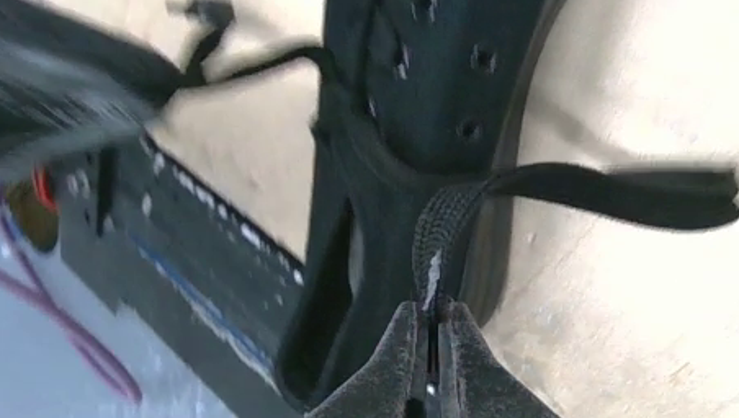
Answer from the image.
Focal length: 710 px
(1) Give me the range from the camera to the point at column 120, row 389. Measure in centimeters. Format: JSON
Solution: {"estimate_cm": 47.3}
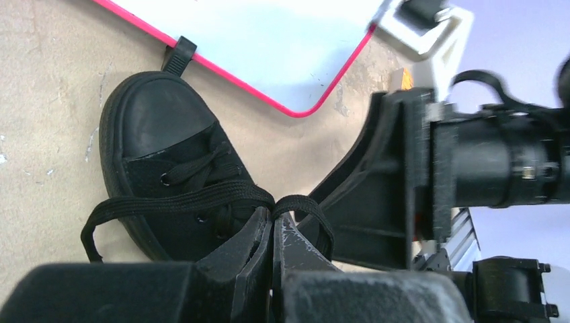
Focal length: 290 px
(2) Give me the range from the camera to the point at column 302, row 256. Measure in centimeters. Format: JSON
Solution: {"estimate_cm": 8.3}
